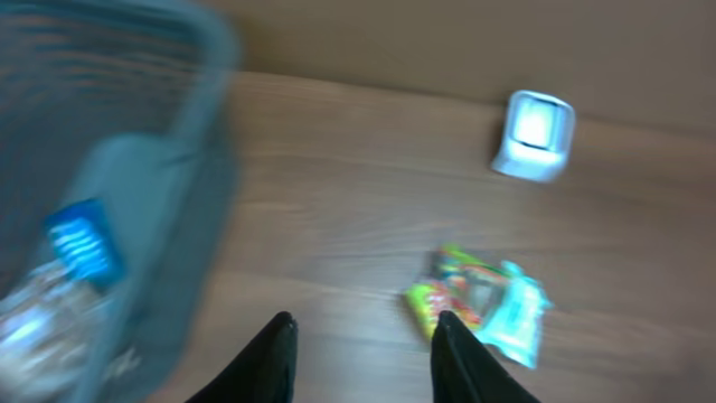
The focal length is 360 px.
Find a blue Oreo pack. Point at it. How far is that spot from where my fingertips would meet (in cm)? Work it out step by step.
Where the fingertips would meet: pixel (355, 331), depth ≈ 9.5 cm
Blue Oreo pack: pixel (78, 227), depth ≈ 48.7 cm
Ahead = object depth − fingertip depth = 48.7 − 9.5 = 39.2 cm
Right of the fingertips ≈ -37.9 cm
Down from the fingertips ≈ 0.0 cm
Total distance = √(ahead² + right² + down²) = √(39.2² + (-37.9)² + 0.0²) = 54.5 cm
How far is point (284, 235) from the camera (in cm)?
57.2
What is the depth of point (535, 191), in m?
0.64
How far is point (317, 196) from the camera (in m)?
0.60
